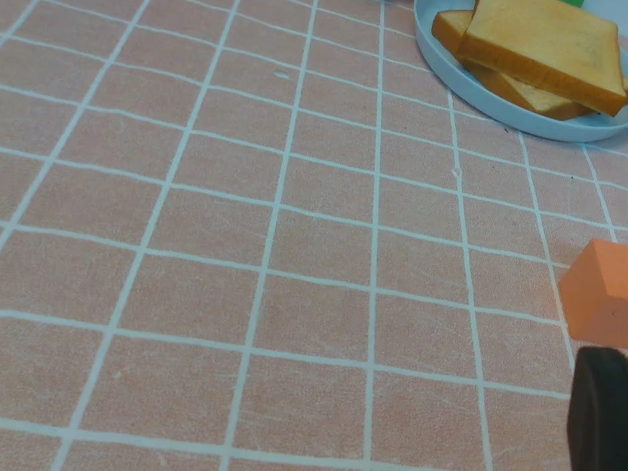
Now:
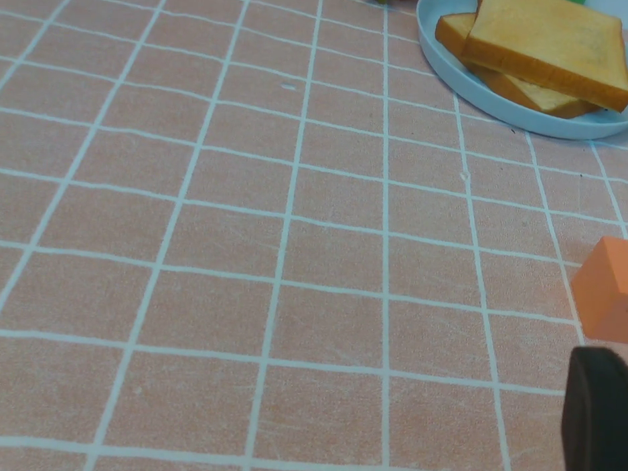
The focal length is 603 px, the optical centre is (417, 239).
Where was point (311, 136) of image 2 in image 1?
[303, 125]
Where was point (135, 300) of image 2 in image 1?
[117, 283]
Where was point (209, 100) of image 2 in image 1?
[200, 84]
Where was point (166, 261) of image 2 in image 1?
[150, 245]
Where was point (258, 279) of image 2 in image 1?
[244, 268]
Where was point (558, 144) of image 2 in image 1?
[550, 145]
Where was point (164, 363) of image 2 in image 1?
[145, 348]
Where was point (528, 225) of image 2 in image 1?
[518, 225]
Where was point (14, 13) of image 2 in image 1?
out of view
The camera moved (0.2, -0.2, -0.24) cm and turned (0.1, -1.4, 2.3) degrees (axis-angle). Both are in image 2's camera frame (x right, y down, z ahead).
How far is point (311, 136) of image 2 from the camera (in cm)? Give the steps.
In image 1: (303, 125)
Lens distortion: small
Without the rotation = (303, 125) rotated by (-0.1, 1.4, -2.3) degrees = (314, 131)
Disparity in y = 131 - 136 = -5 px, too small to triangulate
Depth by eye: about 36.4 cm
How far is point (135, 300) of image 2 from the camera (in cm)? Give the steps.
In image 1: (117, 283)
Lens distortion: small
Without the rotation = (117, 283) rotated by (-0.1, 1.4, -2.3) degrees = (137, 295)
Disparity in y = 295 - 300 = -5 px, too small to triangulate
Depth by eye: about 24.4 cm
